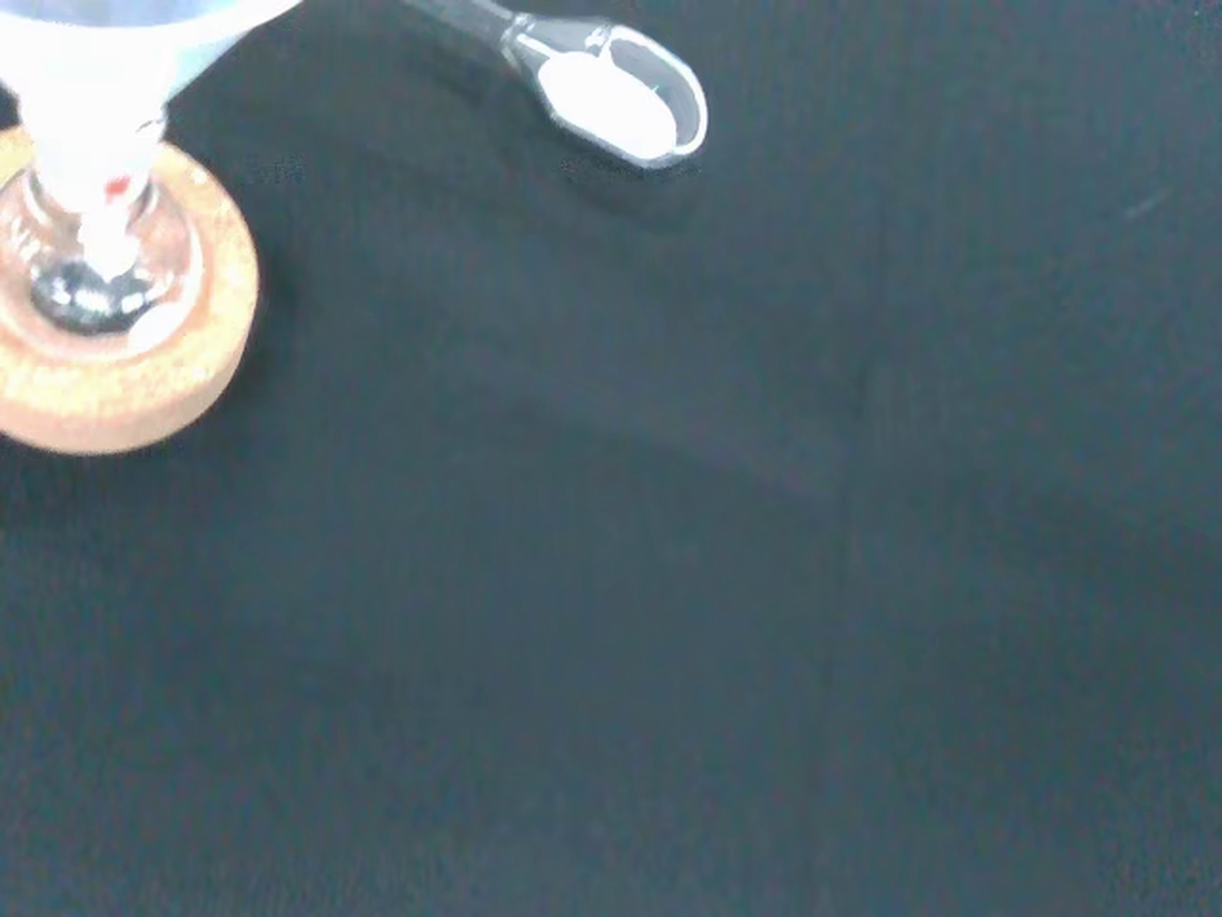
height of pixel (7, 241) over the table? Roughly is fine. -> 0.03 m
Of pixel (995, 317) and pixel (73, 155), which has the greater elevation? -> Pixel (73, 155)
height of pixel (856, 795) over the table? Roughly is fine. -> 0.00 m
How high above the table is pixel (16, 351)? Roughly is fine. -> 0.03 m
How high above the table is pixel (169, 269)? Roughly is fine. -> 0.04 m
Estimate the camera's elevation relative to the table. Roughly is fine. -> 0.32 m
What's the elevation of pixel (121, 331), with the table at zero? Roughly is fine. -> 0.03 m
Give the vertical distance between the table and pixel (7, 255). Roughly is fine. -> 0.03 m
